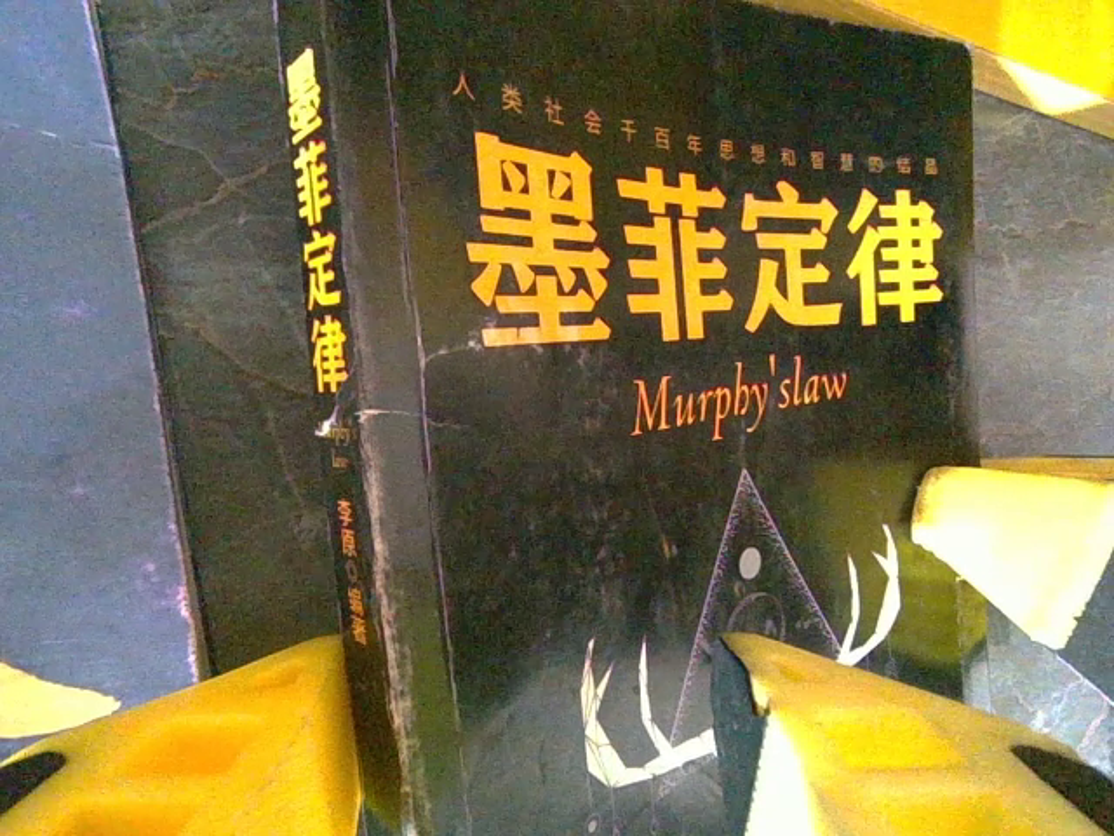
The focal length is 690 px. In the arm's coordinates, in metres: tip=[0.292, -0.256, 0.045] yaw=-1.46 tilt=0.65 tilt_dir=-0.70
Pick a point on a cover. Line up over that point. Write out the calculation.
Cover: at (697, 349)
Where the gripper would land: (554, 671)
Offset right in the picture ≈ 0.031 m
Offset up in the picture ≈ 0.046 m
Picture right, in the arm's axes = (cos(yaw), sin(yaw)) = (cos(-1.46), sin(-1.46)) = (0.111, -0.994)
Picture up, in the arm's axes = (-sin(yaw), cos(yaw)) = (0.994, 0.111)
Move = offset right × picture right + offset up × picture up = 0.031 × (0.111, -0.994) + 0.046 × (0.994, 0.111) = (0.049, -0.026) m
New position = tip + move = (0.292, -0.256) + (0.049, -0.026) = (0.341, -0.282) m
Distance to move = √(0.049² + (-0.026)²) = 0.055 m
Already lined up (within 0.02 m)? 0.055 ≥ 0.02, so no
